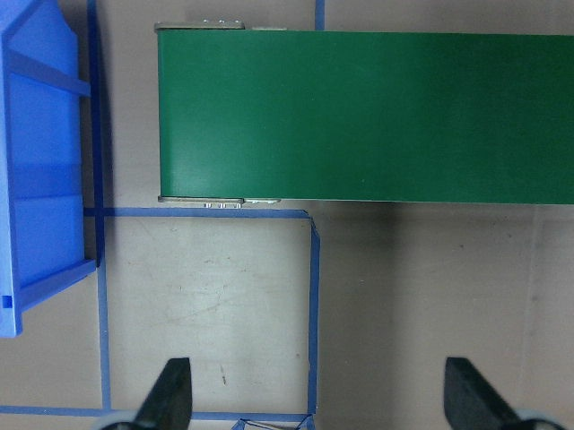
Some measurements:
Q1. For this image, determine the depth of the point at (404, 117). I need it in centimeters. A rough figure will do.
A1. 38

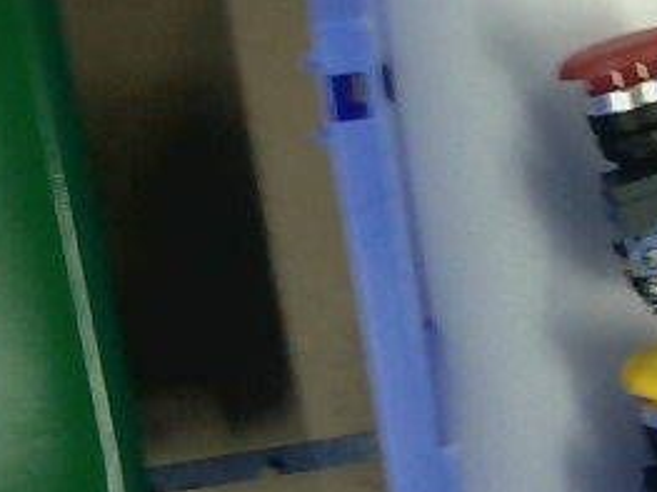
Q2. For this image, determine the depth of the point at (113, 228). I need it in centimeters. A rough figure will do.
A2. 40

